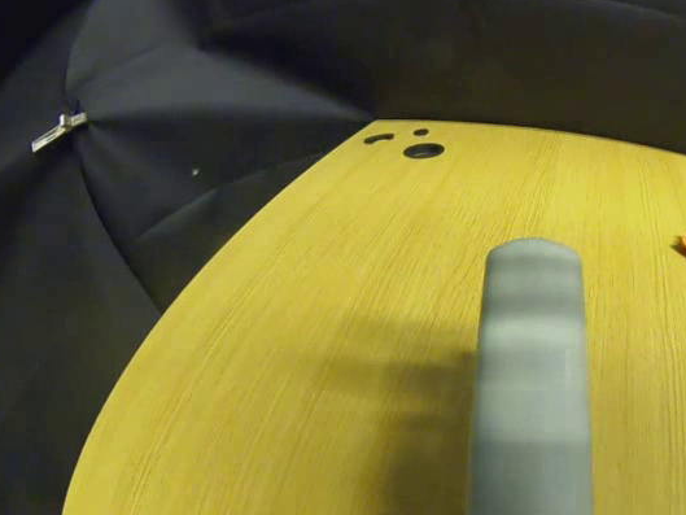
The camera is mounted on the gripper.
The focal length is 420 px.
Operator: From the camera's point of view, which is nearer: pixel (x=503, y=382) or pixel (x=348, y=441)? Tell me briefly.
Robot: pixel (x=503, y=382)
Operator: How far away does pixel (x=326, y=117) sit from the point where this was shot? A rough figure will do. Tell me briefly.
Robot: I'd estimate 67 cm.
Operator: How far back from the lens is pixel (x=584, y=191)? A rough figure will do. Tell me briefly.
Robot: It's about 40 cm away.
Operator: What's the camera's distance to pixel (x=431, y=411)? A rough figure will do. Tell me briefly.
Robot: Roughly 23 cm.
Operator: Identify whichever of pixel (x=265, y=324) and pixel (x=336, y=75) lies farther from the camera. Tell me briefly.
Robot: Pixel (x=336, y=75) is deeper.
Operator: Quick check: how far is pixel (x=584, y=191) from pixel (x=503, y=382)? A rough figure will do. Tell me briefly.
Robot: About 38 cm, straight-line.
